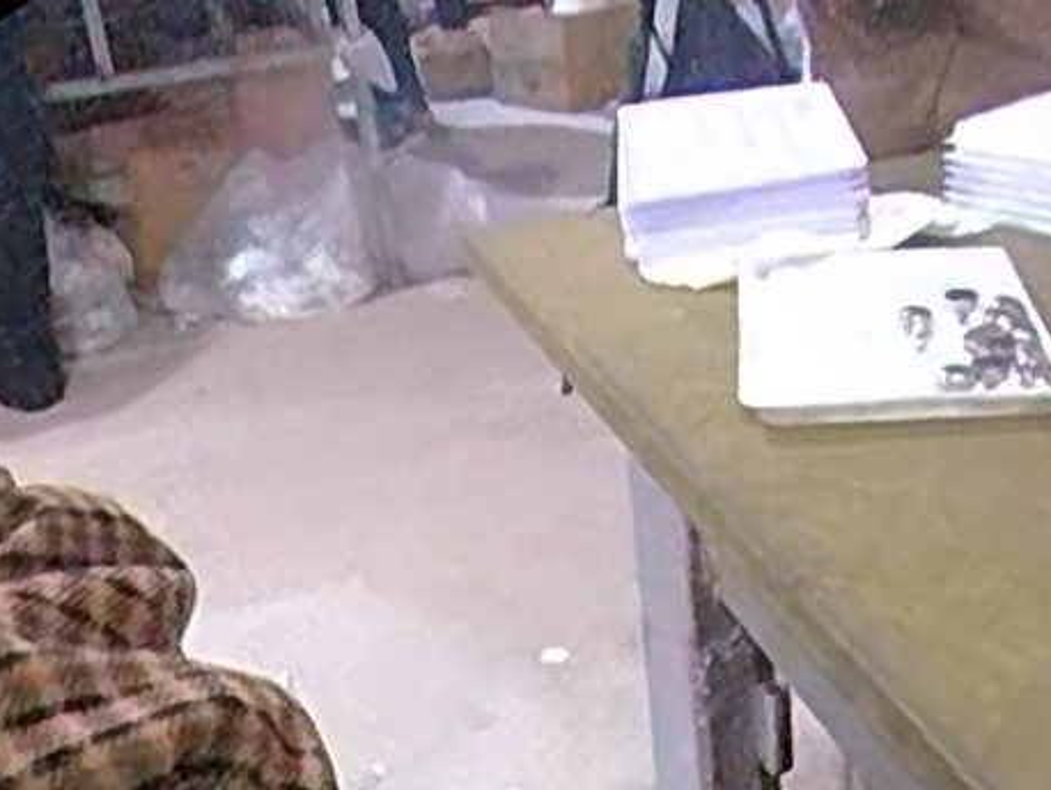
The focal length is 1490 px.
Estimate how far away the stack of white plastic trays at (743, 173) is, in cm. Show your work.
Edges: (617, 183), (869, 183)
Actual size ~ 10.1 cm
Size in the image = 869 - 617 = 252 px
Distance = focal length * actual size / size in the image = 1490 * 10.1 / 252 = 59.7 cm
